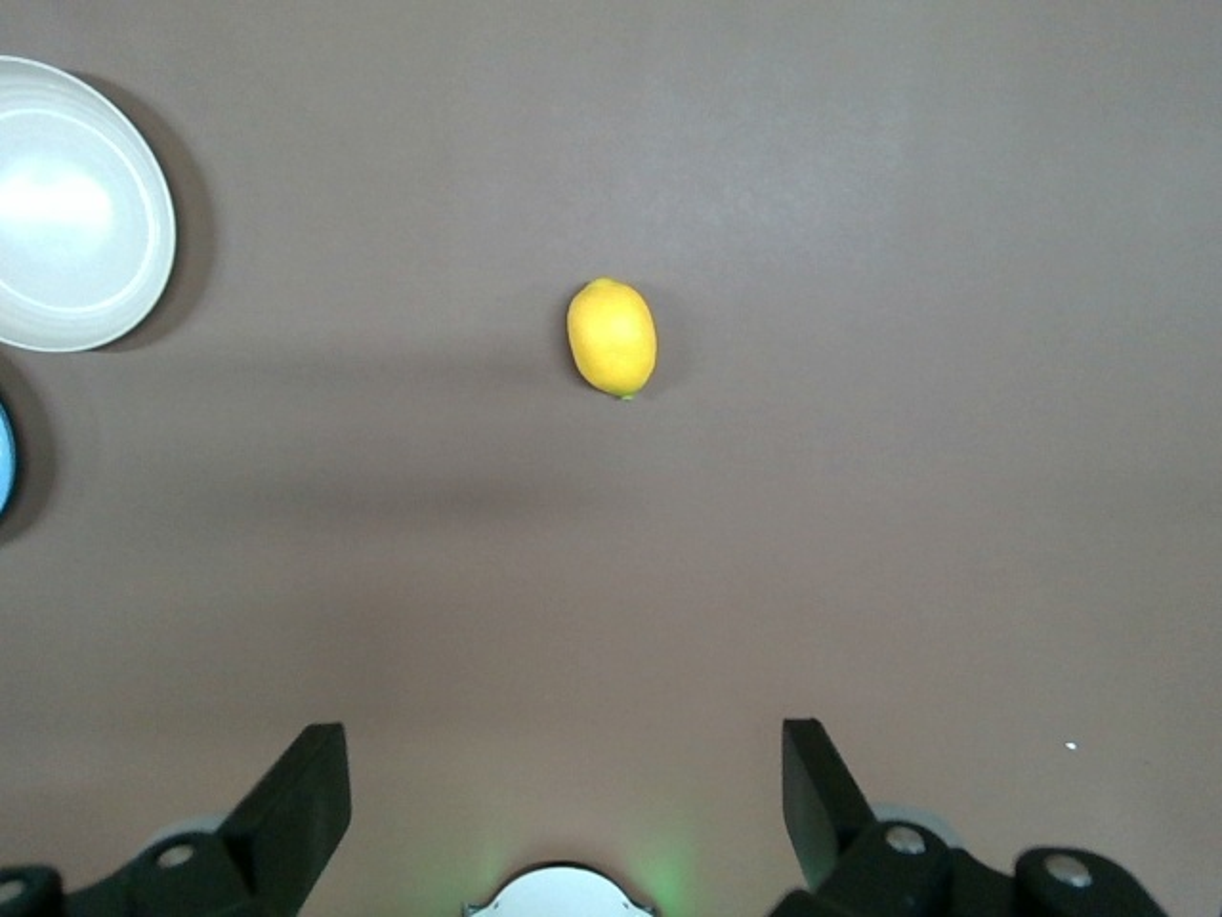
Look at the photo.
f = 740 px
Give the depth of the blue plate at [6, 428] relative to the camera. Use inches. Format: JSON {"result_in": 22.7}
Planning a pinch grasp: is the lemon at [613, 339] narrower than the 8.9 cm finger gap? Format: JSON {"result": true}
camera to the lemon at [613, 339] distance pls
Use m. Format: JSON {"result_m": 0.524}
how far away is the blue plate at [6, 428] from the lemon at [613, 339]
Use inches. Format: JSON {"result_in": 19.1}
